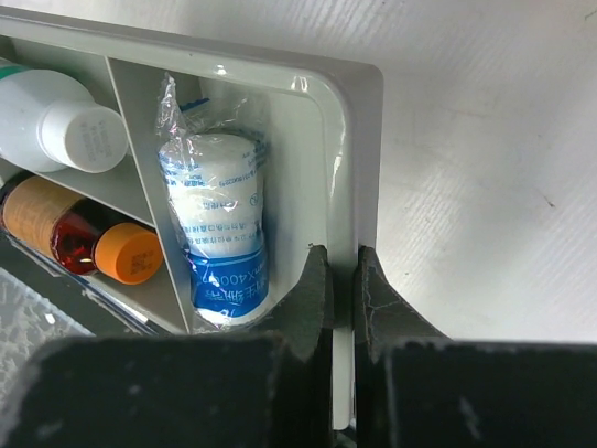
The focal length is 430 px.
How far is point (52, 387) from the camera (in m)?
0.032
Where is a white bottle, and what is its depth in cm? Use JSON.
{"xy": [55, 127], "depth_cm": 17.4}
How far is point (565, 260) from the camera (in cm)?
27.7
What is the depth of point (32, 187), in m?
0.229
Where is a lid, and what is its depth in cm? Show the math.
Pixel: (128, 255)
Edge pixels: (100, 239), (157, 267)
Apparent size = √((157 − 100)² + (267 − 239)²) = 64 px
Real size ≈ 3.1 cm
Distance = focal length × real size / apparent size = 430 × 3.1 / 64 = 20.8 cm
